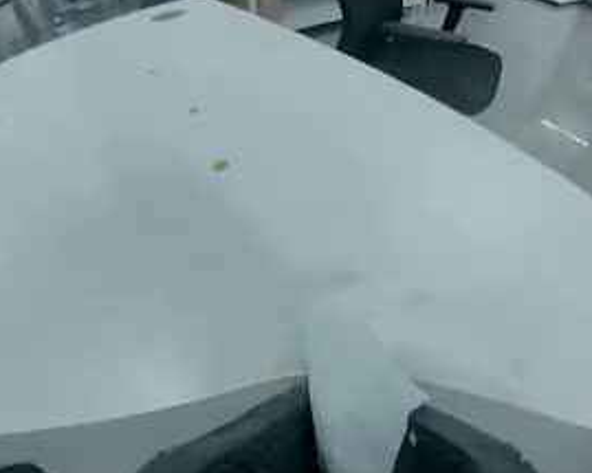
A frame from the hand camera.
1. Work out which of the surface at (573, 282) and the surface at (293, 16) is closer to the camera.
surface at (573, 282)
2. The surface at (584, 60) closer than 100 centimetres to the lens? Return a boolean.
false
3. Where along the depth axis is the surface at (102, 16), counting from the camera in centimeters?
231
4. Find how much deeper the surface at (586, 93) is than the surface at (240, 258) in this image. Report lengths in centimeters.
167
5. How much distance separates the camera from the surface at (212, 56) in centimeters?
32
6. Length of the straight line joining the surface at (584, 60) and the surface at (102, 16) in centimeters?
445
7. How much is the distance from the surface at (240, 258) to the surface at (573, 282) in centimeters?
16
